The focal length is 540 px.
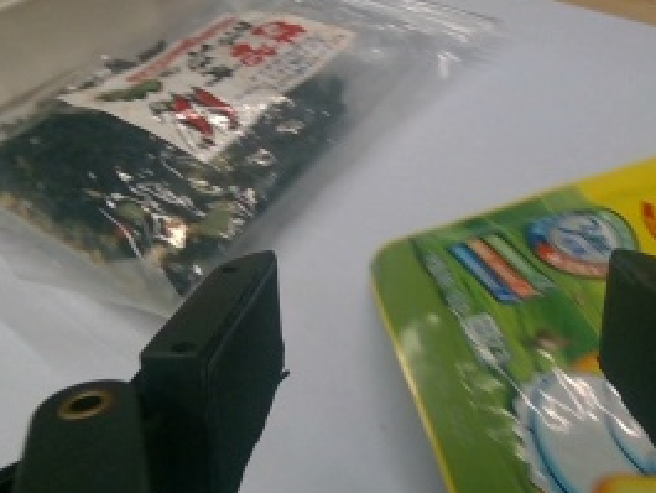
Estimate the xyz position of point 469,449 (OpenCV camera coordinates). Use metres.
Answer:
(0.039, 0.056, 0.144)

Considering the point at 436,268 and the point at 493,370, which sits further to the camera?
the point at 436,268

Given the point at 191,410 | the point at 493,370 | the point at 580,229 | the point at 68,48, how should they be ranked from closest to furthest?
1. the point at 191,410
2. the point at 493,370
3. the point at 580,229
4. the point at 68,48

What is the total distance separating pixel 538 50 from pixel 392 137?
0.12 metres

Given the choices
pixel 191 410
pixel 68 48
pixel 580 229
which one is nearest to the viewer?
pixel 191 410

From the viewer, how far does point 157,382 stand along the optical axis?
7.0 cm

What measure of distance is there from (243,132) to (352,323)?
0.332 feet

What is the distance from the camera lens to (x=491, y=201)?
23.3cm

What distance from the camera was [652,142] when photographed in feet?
0.79

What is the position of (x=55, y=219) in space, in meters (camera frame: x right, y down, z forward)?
(-0.111, -0.011, 0.236)

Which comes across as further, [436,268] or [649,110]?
[649,110]

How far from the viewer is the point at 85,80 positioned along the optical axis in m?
0.30

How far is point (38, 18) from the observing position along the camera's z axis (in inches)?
12.30

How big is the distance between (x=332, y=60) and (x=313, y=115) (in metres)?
0.04

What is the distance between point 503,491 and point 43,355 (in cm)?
17.4

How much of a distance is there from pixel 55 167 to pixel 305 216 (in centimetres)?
10.8

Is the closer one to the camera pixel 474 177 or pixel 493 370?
pixel 493 370

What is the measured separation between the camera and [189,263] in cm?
20.9

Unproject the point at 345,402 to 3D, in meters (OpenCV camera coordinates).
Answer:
(0.006, 0.053, 0.183)

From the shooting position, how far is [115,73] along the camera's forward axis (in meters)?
0.30

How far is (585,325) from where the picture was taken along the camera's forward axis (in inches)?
6.22

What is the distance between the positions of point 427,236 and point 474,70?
0.14m

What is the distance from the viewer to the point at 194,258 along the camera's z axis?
8.26 inches
